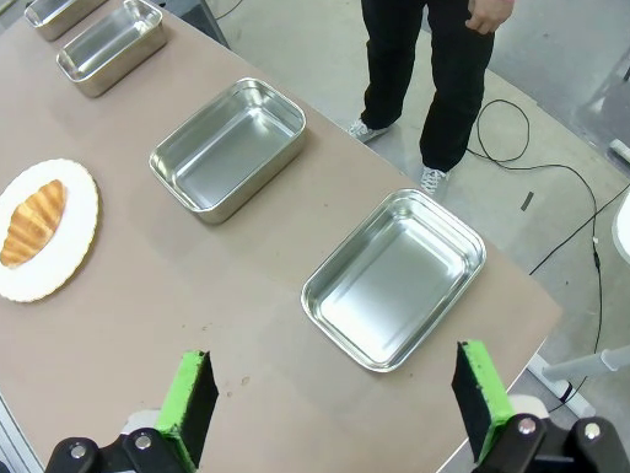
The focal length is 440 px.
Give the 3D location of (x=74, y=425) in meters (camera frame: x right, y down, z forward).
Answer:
(-0.298, 0.235, 0.459)

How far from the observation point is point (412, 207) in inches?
19.42

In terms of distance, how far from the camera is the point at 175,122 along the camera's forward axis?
617mm

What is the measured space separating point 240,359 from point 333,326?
0.111 meters

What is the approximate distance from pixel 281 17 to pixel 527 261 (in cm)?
155.5

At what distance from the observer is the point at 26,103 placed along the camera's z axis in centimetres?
67.6

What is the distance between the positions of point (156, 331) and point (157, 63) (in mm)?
444

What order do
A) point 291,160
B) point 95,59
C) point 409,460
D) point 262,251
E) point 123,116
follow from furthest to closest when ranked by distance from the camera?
point 95,59 > point 123,116 > point 291,160 > point 262,251 > point 409,460

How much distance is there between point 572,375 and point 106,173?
122.8 cm

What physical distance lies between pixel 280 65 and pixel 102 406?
1.677m

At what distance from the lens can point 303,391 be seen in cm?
46.1

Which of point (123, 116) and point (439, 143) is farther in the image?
point (439, 143)

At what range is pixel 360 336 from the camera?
48.0 cm

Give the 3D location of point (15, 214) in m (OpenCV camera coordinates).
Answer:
(-0.428, -0.031, 0.533)

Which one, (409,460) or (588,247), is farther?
(588,247)

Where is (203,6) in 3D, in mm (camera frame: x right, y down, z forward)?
(-404, -832, 1425)

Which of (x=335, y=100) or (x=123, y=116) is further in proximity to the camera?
(x=335, y=100)

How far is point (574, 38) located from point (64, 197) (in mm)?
2273

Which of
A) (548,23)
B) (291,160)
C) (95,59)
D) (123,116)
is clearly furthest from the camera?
(548,23)

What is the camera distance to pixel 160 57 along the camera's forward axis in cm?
67.5

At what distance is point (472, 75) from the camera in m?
1.046

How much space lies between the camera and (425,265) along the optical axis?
50.4cm

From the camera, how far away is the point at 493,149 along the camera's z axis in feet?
5.222
